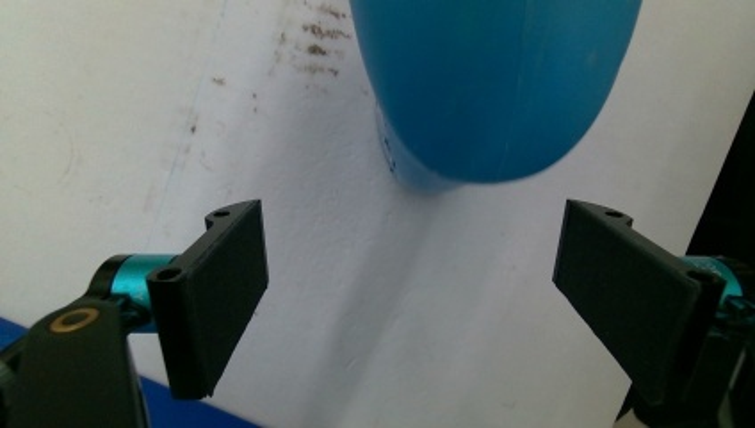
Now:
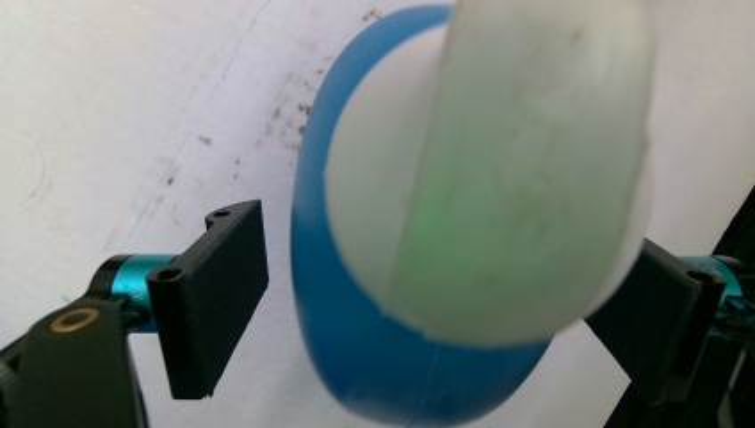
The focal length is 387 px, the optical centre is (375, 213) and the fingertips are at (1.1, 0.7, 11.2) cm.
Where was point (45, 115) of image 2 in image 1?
[60, 91]
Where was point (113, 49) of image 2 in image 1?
[109, 11]
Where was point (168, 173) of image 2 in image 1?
[189, 122]
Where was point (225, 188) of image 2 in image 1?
[247, 124]
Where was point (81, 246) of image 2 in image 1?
[122, 212]
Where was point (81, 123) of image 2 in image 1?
[95, 92]
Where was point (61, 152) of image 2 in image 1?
[84, 124]
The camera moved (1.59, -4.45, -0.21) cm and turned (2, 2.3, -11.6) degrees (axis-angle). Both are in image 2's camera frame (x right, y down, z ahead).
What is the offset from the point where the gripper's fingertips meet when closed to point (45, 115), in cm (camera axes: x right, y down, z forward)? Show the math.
Same point in image 1: (60, 91)
Lens distortion: small
Corrected for the turn = (60, 91) rotated by (-2, -2.3, 11.6) degrees = (69, 39)
Disparity in y = 39 − 115 = -76 px
Pixels from centre = 39 − 213 = -174 px
Depth = (focal length × move down − pixels from centre × move ahead) ÷ disparity = (387 × (-4.45) − (-174) × (-0.21)) ÷ (-76) = (-1722.15 − 36.54) ÷ (-76) = -1758.69 ÷ (-76) = 23.1 cm
Right of the camera ≈ -19.9 cm
Down from the camera ≈ -5.9 cm
From the fingertips = (right, down, depth) − fingertips = (-19.9, -5.9, 23.1) − (1.1, 0.7, 11.2) = (-21.0, -6.6, 11.9) cm
Would closing now pinch that exact spot? no
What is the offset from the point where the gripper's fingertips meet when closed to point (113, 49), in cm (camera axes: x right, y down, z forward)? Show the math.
Same point in image 1: (109, 11)
Lens distortion: small
Corrected for the turn = (109, 11) rotated by (-2, -2.3, 11.6) degrees = (137, -28)
Disparity in y = -28 − 49 = -77 px
Pixels from centre = -28 − 213 = -241 px
Depth = (focal length × move down − pixels from centre × move ahead) ÷ disparity = (387 × (-4.45) − (-241) × (-0.21)) ÷ (-77) = (-1722.15 − 50.61) ÷ (-77) = -1772.76 ÷ (-77) = 23.0 cm
Right of the camera ≈ -15.8 cm
Down from the camera ≈ -9.9 cm
From the fingertips = (right, down, depth) − fingertips = (-15.8, -9.9, 23.0) − (1.1, 0.7, 11.2) = (-16.9, -10.6, 11.8) cm
Would closing now pinch that exact spot? no
